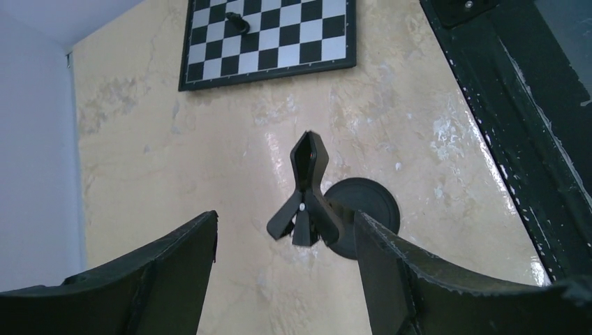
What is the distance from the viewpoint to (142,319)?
0.251 feet

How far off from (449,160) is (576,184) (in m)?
0.130

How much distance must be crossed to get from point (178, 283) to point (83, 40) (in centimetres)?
82.6

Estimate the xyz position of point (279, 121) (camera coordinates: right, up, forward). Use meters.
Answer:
(-0.033, 0.077, 0.476)

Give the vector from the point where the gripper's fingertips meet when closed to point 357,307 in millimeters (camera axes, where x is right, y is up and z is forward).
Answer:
(82, -154, 240)

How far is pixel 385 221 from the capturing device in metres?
0.389

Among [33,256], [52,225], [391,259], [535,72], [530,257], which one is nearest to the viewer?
[391,259]

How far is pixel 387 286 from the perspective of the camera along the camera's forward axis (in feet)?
0.309

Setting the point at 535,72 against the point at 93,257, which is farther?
the point at 93,257

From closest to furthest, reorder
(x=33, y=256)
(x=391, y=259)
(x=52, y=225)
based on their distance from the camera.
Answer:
(x=391, y=259) < (x=33, y=256) < (x=52, y=225)

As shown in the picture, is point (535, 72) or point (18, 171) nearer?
point (535, 72)

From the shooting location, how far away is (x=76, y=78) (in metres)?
0.676

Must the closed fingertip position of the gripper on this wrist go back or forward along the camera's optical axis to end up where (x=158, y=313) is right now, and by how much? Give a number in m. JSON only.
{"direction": "back", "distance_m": 0.063}

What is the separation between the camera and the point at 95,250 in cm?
56.4

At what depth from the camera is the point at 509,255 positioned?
0.342 m

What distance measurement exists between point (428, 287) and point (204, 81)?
20.59 inches

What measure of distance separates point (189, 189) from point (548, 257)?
0.503 metres

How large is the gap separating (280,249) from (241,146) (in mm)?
178

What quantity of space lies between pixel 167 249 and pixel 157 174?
0.498m

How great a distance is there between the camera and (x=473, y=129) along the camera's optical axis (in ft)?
1.241

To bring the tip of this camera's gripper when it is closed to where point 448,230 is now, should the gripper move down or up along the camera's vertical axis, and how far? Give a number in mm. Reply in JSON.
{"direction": "down", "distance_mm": 50}

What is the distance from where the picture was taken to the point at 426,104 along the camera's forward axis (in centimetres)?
40.3

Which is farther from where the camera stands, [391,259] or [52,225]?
[52,225]

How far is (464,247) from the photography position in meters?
0.359

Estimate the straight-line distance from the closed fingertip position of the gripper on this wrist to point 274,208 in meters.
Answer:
0.307

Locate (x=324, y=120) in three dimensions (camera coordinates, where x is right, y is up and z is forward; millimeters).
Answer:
(35, 75, 450)

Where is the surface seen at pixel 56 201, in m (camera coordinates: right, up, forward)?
(-0.483, -0.062, 0.585)
